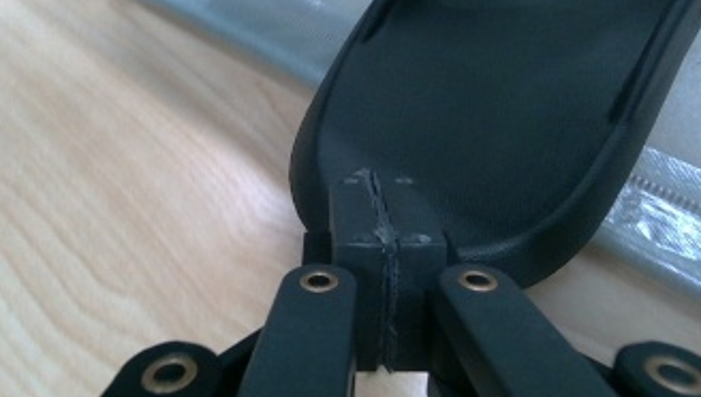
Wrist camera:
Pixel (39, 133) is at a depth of 19.7 centimetres.
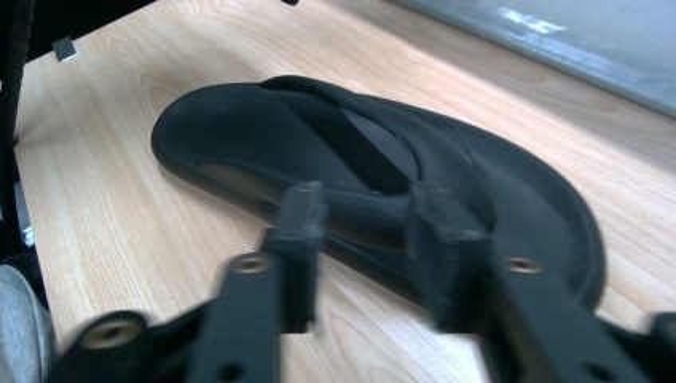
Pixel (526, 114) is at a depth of 23.5 centimetres.
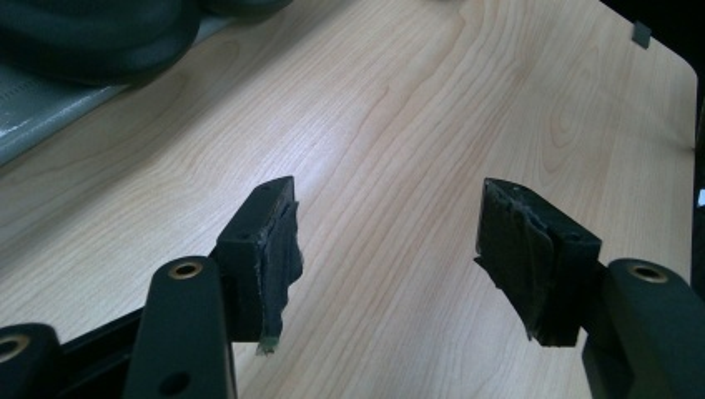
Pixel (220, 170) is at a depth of 18.9 centimetres.
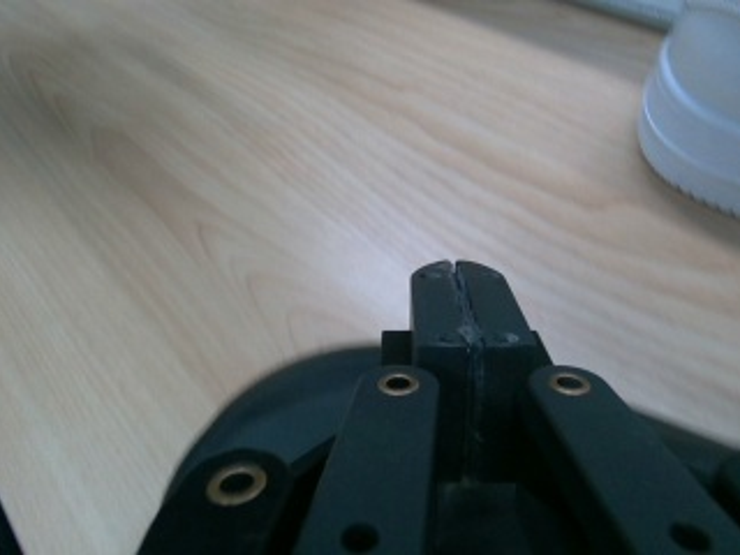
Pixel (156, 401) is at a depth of 21.2 centimetres.
